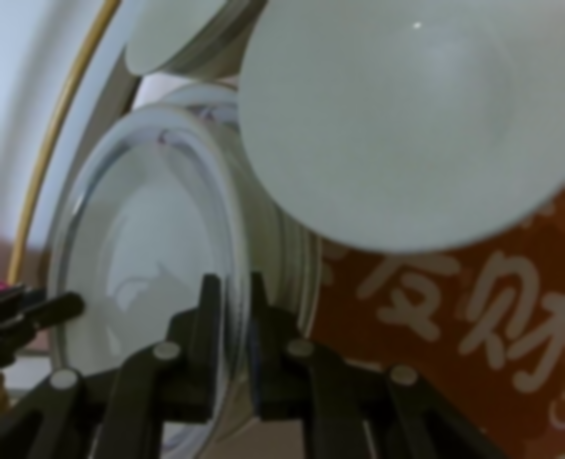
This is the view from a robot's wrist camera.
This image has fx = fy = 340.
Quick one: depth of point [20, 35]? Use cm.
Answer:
81.6
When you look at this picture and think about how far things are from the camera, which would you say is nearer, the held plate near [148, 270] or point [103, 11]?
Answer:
held plate near [148, 270]
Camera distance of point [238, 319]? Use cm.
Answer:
9.8
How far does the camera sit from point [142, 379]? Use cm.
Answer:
6.5
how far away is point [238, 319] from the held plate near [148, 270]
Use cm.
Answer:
8.7
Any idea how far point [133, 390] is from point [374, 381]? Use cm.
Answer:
5.6
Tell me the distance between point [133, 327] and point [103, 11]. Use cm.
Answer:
110.4
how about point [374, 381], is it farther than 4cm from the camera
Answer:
yes
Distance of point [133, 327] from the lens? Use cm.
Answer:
16.5
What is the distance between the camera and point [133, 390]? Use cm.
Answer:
6.1
